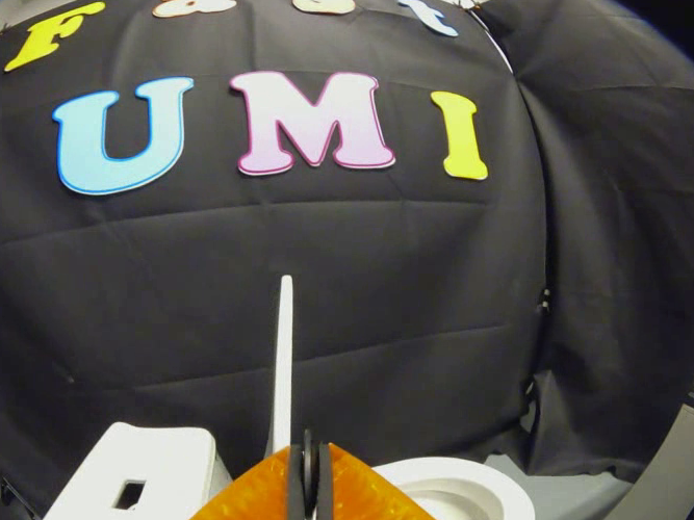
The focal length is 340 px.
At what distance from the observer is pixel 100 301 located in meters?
0.558

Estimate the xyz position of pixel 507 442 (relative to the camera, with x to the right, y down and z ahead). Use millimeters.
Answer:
(670, 786, 1061)

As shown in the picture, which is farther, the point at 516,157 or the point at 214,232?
the point at 516,157

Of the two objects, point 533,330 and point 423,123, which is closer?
point 423,123

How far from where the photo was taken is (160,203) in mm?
618

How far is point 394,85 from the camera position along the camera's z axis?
0.828 meters

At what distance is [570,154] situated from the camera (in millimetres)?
930

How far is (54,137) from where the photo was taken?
1.655ft

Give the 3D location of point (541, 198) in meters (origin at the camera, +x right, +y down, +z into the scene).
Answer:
(0.669, -0.269, 1.026)

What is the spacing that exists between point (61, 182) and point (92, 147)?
108mm

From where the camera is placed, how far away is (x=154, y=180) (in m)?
0.612

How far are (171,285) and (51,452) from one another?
2.053ft

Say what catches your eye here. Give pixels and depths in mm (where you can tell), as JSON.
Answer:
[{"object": "white toilet tank", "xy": [124, 507], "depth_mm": 227}, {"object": "grey panel", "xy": [661, 491]}, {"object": "black cloth wall", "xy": [157, 279], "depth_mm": 612}, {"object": "toilet lid", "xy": [284, 371]}, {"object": "toilet bowl", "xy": [468, 501], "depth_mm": 438}]

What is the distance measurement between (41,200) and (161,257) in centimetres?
33.6

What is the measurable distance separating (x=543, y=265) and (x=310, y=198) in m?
0.826

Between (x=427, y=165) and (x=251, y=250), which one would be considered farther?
(x=427, y=165)

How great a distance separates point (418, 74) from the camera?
0.861 metres

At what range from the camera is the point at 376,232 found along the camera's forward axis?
80.2cm
